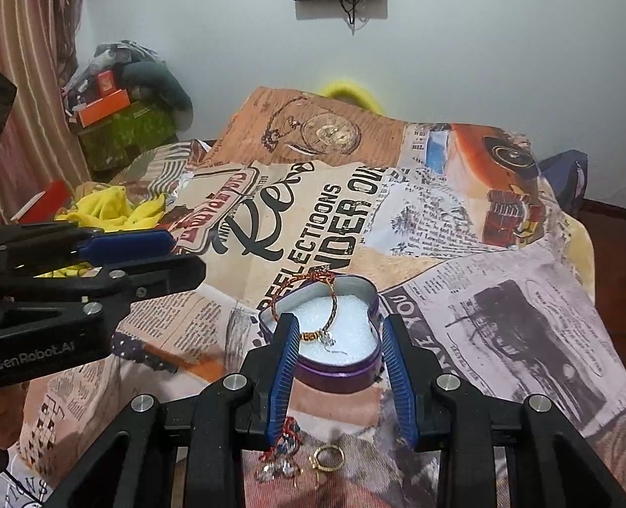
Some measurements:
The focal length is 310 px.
Is the surface at (485, 46) or is the surface at (254, 204) the farther one from the camera?
Answer: The surface at (485, 46)
Is the surface at (479, 289) or is the surface at (351, 129) the farther one from the camera?
Answer: The surface at (351, 129)
Is the surface at (370, 176) or is the surface at (189, 248) the farther one from the camera?
Answer: The surface at (370, 176)
Depth reading at the surface at (182, 134)?
Answer: About 1710 mm
How far is the surface at (182, 134) from the surface at (370, 176)?
Answer: About 1688 mm
how far apart the surface at (485, 46) and the surface at (351, 129)
Answer: About 962 mm
